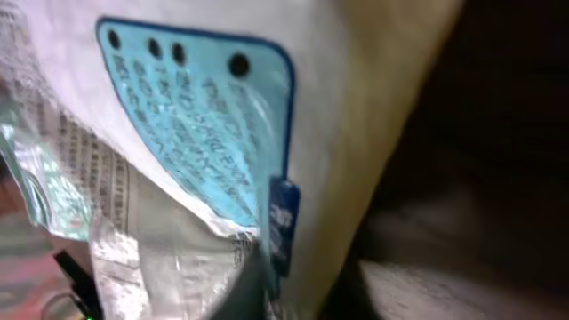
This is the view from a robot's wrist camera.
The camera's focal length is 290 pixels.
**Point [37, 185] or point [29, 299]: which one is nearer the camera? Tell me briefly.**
Going with point [37, 185].

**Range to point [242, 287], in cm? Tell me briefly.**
I'd estimate 6.5 cm.

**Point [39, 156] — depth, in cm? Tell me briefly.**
15.7 cm, roughly.

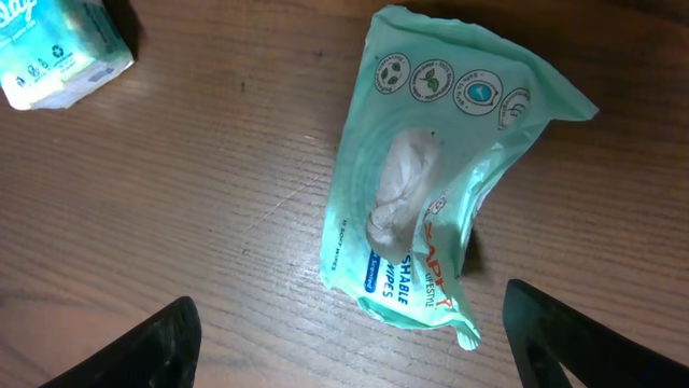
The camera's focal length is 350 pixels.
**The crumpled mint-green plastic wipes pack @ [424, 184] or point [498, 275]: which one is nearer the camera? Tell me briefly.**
Going with the crumpled mint-green plastic wipes pack @ [424, 184].

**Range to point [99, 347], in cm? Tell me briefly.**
I'd estimate 21.7 cm.

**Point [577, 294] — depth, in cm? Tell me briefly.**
14.6 cm, roughly.

